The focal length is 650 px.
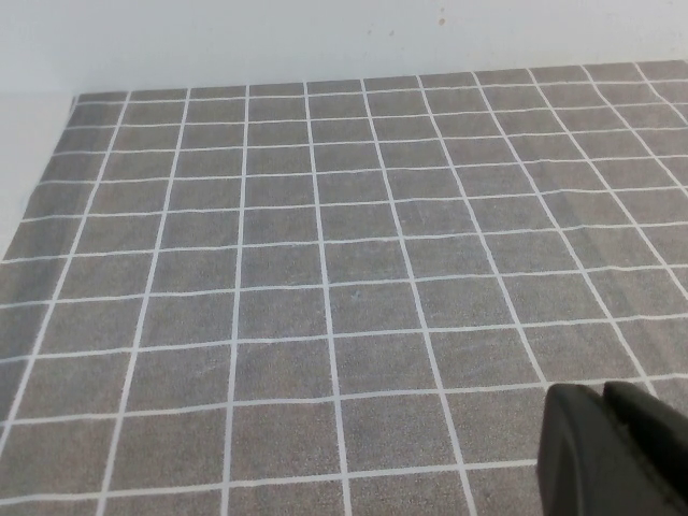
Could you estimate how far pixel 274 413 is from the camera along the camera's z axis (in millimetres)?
313

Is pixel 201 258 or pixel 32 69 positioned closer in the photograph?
pixel 201 258

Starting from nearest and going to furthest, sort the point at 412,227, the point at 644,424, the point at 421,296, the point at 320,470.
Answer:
the point at 644,424, the point at 320,470, the point at 421,296, the point at 412,227

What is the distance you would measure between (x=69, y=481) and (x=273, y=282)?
15.3cm

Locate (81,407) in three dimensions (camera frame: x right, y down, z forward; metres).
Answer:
(-0.125, 0.068, 0.316)

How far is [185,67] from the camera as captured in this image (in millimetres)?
580

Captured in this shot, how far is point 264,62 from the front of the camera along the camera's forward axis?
58.7 cm

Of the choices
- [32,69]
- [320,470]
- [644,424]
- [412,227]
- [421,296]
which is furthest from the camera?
[32,69]

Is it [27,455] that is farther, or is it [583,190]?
[583,190]

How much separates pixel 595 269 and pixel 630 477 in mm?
339

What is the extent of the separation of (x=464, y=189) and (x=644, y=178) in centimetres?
13.2

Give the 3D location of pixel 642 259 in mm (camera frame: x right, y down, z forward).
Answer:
(186, -5, 403)

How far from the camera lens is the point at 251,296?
37.7 cm

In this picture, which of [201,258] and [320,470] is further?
[201,258]

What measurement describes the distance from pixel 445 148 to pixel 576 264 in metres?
0.157

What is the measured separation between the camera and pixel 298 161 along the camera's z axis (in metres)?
0.494

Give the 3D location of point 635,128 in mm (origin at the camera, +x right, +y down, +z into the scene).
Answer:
(242, -114, 535)

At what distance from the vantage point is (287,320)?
361mm

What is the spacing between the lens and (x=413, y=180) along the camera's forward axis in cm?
47.5

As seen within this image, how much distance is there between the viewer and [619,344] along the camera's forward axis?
347mm

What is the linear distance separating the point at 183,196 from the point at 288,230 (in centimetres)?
8.7

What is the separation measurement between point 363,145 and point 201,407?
0.895 feet

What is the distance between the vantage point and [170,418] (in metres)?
0.311
